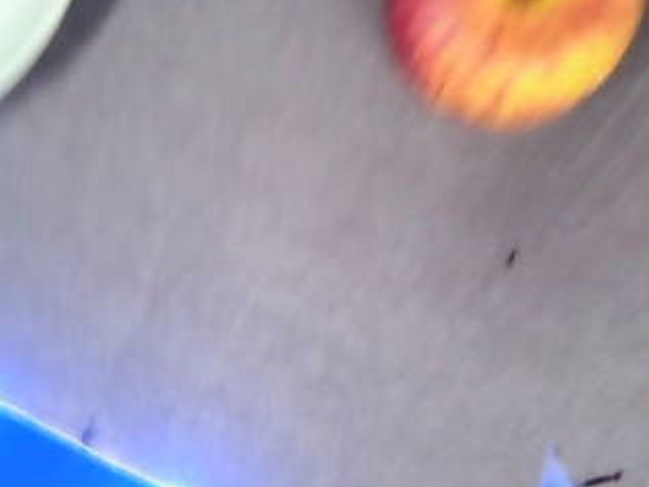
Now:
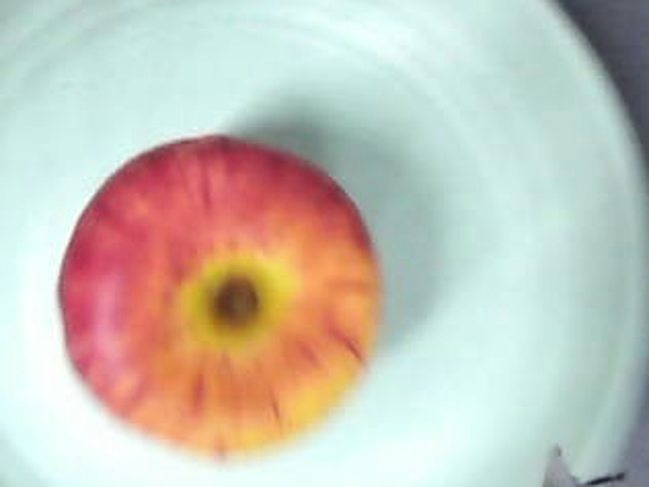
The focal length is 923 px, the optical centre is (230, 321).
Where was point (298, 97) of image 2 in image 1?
out of view
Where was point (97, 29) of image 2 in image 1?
out of view
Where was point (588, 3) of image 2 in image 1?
out of view
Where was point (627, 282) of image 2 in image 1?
out of view
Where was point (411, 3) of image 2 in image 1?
out of view
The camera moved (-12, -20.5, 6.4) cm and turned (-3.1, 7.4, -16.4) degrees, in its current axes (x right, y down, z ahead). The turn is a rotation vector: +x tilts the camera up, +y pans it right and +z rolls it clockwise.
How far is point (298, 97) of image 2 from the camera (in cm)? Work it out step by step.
Same point in image 1: out of view, so can't triangulate
Depth by eye ≈ 23.5 cm
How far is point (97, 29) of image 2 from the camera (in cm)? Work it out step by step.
Same point in image 1: out of view, so can't triangulate
Depth by eye ≈ 23.2 cm
